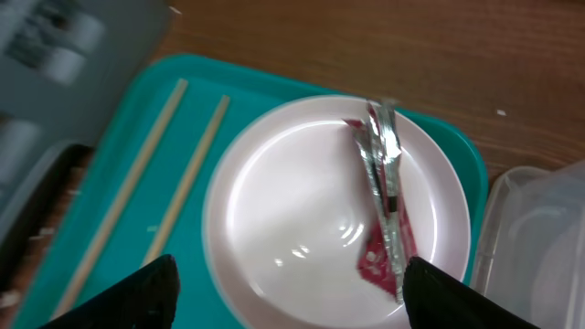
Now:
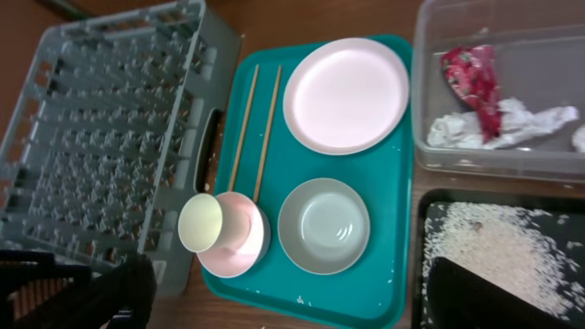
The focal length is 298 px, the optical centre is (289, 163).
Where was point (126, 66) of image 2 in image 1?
out of view
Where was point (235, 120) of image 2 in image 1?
[108, 176]
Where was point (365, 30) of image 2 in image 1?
[396, 91]
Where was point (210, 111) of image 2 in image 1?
[53, 150]
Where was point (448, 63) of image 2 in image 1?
hidden
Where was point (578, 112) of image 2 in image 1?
out of view
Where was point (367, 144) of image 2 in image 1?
out of view
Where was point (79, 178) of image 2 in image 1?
out of view
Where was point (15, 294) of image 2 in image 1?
out of view
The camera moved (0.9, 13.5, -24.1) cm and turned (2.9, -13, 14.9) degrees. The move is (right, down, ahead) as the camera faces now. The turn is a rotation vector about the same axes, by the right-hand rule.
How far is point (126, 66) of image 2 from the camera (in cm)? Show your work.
In image 1: out of view, so can't triangulate
Depth: about 62.9 cm
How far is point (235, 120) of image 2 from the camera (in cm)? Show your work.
In image 1: (108, 176)
Lens distortion: small
Without the rotation = (108, 176) rotated by (-2.9, 13, -14.9) degrees = (199, 223)
Shift in y = 223 - 120 = 103 px
Pixels from centre = 223 - 163 = 60 px
Depth = (focal length * move down - pixels from centre * move ahead) / shift = (298 * 13.5 - 60 * (-24.1)) / 103 = (4023 - (-1446)) / 103 = 5469 / 103 = 53.1 cm
